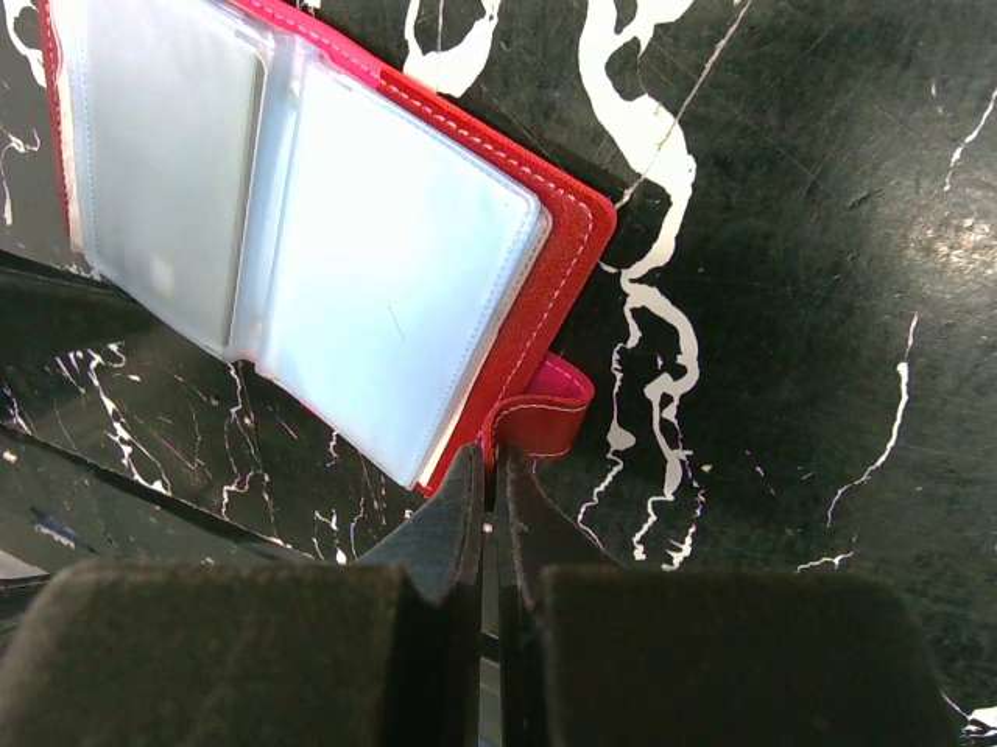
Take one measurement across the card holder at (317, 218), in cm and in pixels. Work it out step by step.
Physical size ~ 16.8 cm
Opposite edges: (47, 59), (591, 396)
Size in the image = sqrt((591 - 47)**2 + (396 - 59)**2) = 640 px
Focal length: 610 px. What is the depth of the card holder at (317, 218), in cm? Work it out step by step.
Depth = focal length * physical size / size in the image = 610 * 16.8 / 640 = 16.0 cm
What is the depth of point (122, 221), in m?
0.175
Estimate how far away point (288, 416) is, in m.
0.206
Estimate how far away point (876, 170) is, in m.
0.103
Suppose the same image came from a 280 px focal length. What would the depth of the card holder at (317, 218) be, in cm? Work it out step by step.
Depth = focal length * physical size / size in the image = 280 * 16.8 / 640 = 7.3 cm
